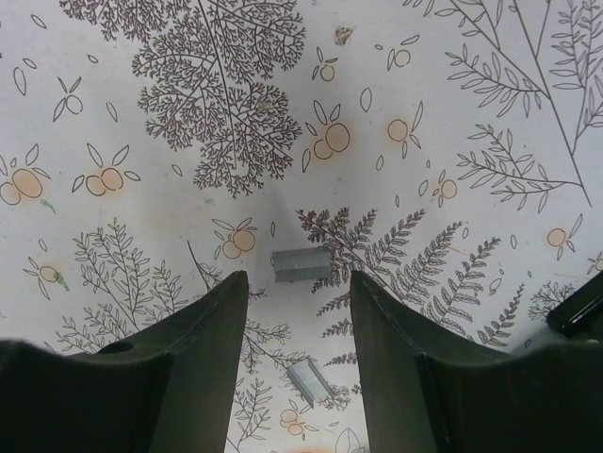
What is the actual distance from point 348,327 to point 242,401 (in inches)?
2.85

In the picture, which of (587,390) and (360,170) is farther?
(360,170)

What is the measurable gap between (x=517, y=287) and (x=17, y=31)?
0.233m

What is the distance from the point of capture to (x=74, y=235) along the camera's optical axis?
164mm

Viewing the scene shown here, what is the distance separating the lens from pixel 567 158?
0.496ft

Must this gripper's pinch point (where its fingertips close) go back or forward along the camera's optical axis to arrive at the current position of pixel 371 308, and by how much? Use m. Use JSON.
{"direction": "back", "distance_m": 0.047}

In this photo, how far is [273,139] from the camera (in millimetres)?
149

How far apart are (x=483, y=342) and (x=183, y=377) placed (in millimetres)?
163

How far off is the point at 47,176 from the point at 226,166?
7.6 centimetres

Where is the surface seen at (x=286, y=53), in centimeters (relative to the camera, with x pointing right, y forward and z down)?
(-0.6, 13.8, -6.6)

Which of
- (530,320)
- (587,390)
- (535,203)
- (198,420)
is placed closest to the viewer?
(587,390)

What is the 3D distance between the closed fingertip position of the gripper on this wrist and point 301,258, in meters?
0.019

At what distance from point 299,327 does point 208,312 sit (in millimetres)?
91

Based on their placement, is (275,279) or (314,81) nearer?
(314,81)

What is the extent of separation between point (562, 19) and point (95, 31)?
0.172 m

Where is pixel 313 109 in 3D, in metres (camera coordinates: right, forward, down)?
(0.004, 0.145, -0.047)

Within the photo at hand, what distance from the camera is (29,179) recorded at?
0.155m

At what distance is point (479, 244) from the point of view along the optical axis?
0.165 metres

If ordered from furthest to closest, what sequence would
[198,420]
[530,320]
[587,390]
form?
[530,320] → [198,420] → [587,390]

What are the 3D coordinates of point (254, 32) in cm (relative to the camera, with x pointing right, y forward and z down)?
(-1.7, 13.5, -7.3)

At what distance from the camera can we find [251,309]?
177 mm

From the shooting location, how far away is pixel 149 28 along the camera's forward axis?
135 mm

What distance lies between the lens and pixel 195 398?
0.077 metres

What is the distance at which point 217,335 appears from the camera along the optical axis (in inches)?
3.78

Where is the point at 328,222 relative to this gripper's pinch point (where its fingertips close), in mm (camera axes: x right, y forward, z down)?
(13, 12, -23)

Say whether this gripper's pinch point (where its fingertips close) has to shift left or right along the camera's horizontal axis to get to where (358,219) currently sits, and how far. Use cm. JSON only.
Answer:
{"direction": "right", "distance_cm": 2.6}
